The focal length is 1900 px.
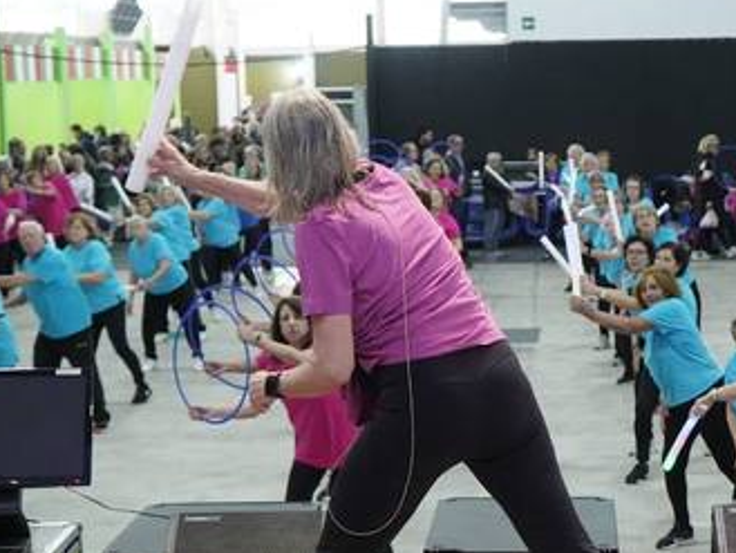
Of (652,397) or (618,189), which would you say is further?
(618,189)

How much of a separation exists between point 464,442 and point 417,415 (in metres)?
0.13

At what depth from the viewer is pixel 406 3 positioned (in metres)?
46.1

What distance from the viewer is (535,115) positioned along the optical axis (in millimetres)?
30460

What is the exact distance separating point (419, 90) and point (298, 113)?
26.2 m

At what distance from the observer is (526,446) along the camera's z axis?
457cm

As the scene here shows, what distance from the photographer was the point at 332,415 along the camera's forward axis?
870 centimetres

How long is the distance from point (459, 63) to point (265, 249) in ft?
30.0

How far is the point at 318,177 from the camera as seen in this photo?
14.5ft

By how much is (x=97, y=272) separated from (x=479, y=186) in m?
13.9

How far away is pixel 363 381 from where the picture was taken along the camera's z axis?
4.54m

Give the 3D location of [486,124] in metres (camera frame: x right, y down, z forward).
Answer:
(1.89, -2.43, 30.49)

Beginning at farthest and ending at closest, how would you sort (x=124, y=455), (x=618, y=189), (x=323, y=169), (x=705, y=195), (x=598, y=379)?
(x=705, y=195) > (x=618, y=189) > (x=598, y=379) > (x=124, y=455) > (x=323, y=169)

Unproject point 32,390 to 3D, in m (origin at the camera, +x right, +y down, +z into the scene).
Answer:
(-1.00, 0.34, 5.80)

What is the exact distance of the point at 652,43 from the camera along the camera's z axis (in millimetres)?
30067

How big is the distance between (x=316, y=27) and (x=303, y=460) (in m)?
40.1

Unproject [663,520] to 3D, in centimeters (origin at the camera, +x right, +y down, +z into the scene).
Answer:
(174, 144, 1111)

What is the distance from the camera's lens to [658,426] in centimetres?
1401

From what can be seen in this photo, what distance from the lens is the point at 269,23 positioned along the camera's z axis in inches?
1913

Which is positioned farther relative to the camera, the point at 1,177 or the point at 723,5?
the point at 723,5

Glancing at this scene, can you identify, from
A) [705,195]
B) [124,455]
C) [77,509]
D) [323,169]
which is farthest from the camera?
[705,195]

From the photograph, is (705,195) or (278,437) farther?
(705,195)

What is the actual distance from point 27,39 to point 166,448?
67.3 ft
